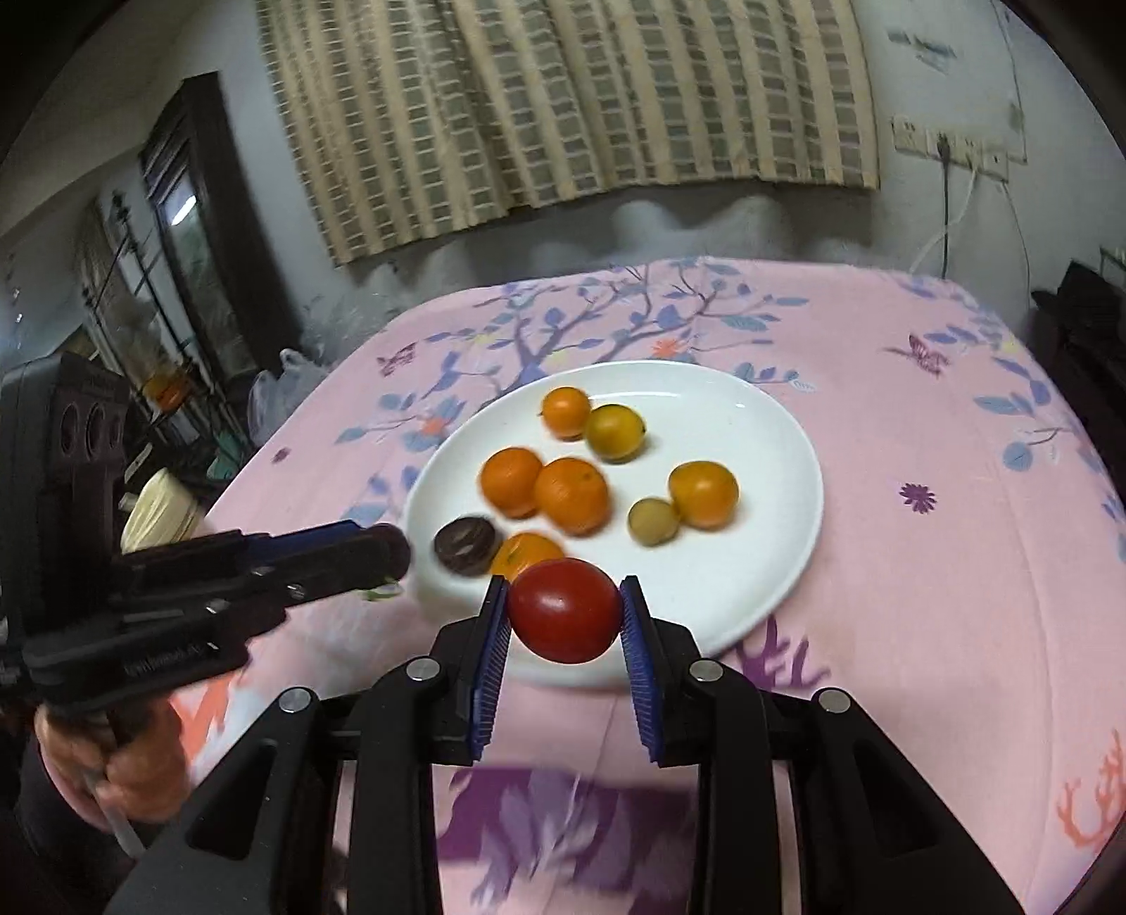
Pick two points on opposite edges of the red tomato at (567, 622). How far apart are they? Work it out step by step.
Real span ≈ 2.9 cm
Opposite edges: (557, 559), (575, 664)
Apparent span = √((575 − 557)² + (664 − 559)²) = 107 px
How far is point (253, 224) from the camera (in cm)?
104.5
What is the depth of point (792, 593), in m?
0.20
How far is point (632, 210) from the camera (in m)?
0.84
